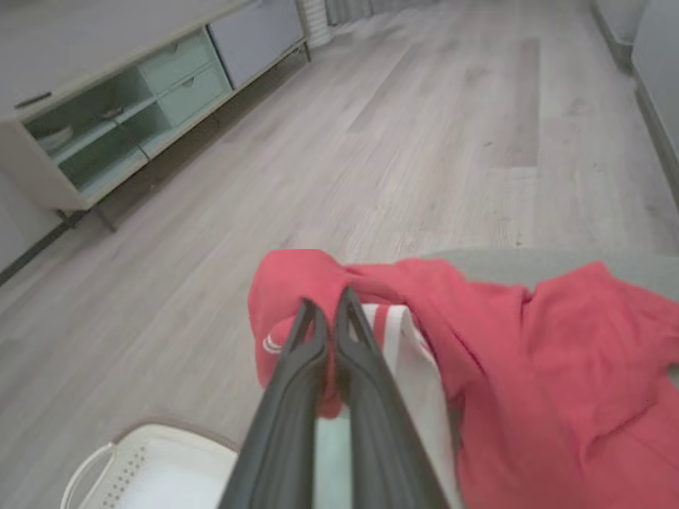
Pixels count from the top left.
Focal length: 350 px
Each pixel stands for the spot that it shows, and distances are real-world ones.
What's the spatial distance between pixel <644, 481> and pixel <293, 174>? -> About 131.2 cm apart.
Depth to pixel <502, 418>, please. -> Roughly 18.7 cm.
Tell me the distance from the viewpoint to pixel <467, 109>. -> Pixel <467, 109> sits about 138.9 cm away.
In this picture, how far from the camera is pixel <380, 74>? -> Maybe 196.1 cm.
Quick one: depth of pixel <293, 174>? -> The camera is 136.6 cm from pixel <293, 174>.
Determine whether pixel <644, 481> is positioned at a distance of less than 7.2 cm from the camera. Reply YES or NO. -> NO
